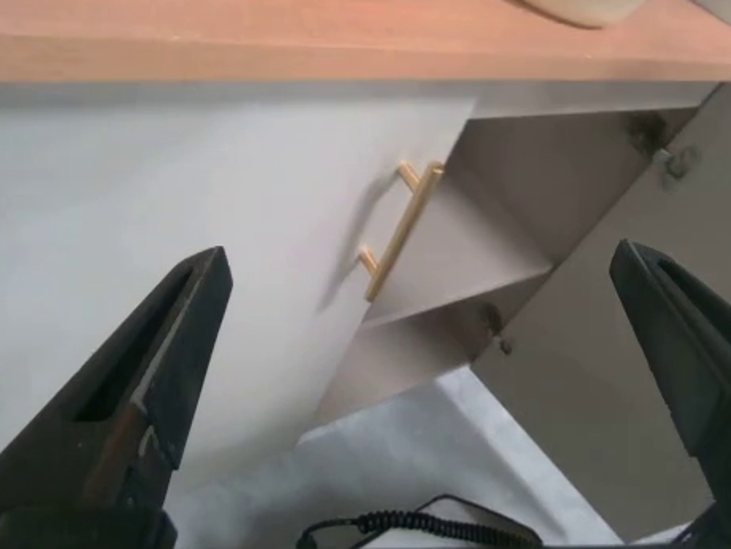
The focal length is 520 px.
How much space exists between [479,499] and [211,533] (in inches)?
18.92

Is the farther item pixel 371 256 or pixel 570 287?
pixel 570 287

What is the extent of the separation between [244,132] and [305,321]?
0.773 feet

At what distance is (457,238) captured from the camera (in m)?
0.76

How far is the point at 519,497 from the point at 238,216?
2.985 feet

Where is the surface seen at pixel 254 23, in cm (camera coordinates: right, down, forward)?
(-3.9, -9.0, 18.6)

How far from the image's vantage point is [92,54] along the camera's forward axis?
0.528 ft

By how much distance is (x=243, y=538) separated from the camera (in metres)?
0.78

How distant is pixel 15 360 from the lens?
292 mm

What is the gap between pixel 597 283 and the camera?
735 mm

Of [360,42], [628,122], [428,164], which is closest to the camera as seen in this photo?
[360,42]

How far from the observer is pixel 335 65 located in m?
0.21

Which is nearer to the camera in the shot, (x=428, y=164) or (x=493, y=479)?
(x=428, y=164)

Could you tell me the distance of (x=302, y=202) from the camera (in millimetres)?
303

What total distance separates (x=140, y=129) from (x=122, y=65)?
40 mm

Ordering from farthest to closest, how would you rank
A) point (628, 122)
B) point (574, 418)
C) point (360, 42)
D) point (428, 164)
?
point (574, 418) → point (628, 122) → point (428, 164) → point (360, 42)

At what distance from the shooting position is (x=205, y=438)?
0.56 meters

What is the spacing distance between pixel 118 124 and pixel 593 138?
64.7cm

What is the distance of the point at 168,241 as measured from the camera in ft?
0.90

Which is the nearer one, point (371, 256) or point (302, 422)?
point (371, 256)

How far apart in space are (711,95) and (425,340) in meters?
0.60

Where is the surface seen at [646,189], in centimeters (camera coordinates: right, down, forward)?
(35.8, -10.8, 64.1)

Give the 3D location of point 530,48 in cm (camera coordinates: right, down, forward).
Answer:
(8.7, -11.9, 26.9)
